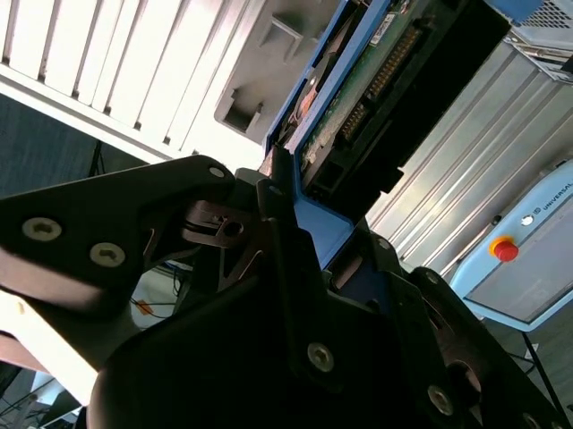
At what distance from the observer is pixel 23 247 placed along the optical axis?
0.063 m

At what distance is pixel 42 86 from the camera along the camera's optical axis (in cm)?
42.4

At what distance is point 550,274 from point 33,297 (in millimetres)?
681

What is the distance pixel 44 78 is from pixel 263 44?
10.74 inches

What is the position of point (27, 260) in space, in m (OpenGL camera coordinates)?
(-0.046, -0.009, -0.062)

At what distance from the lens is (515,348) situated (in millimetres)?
1916

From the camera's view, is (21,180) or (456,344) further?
(21,180)

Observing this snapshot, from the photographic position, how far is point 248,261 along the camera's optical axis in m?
0.099

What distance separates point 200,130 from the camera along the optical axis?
0.458 m

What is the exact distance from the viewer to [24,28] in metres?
0.393

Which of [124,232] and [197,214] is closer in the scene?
[124,232]

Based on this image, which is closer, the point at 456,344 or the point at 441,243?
the point at 456,344

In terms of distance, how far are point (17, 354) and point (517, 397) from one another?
0.119 meters

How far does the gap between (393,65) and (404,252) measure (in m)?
0.486

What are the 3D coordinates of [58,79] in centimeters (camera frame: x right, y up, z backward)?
(-27.2, 16.0, -42.1)

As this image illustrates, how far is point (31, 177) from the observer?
4.495 feet

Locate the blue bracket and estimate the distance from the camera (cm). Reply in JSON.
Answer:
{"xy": [322, 228], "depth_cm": 13.1}

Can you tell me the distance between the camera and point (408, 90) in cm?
11.4
